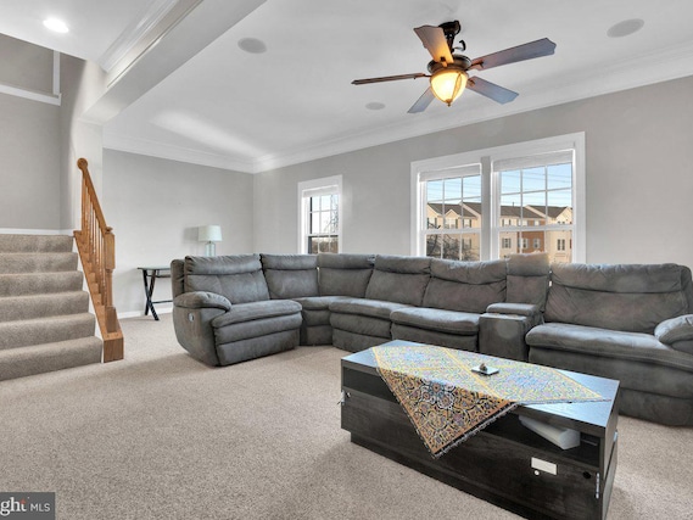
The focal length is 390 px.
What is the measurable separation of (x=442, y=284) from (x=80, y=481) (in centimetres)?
328

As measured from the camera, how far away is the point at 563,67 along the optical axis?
3585 millimetres

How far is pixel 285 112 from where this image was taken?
4958mm

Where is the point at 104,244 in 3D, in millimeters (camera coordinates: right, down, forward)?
(-2358, -154, 3865)

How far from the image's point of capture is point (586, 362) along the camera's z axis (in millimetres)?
2571

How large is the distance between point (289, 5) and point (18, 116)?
447 centimetres

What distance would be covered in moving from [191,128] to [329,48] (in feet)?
10.1

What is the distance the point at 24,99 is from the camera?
17.0 ft

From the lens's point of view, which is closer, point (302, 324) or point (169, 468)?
point (169, 468)

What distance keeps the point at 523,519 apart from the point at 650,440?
1.20 metres

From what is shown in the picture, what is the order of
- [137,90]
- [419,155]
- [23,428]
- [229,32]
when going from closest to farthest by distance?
[23,428] → [229,32] → [137,90] → [419,155]

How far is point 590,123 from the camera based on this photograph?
12.3ft

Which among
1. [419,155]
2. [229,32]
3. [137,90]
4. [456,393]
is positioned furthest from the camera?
[419,155]

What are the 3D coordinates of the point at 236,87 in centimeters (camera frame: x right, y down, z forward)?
(-118, -187, 423)

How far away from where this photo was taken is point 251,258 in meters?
4.58

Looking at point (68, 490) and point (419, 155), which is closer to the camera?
point (68, 490)

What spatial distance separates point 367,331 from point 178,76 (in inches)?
128

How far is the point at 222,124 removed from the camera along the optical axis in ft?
18.1

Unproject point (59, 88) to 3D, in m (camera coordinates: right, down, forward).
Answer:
(-3.86, -2.31, 5.35)

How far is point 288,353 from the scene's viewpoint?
400 cm

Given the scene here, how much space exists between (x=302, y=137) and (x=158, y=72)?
269 cm

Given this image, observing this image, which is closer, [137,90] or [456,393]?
[456,393]

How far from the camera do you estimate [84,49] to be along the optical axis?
368cm
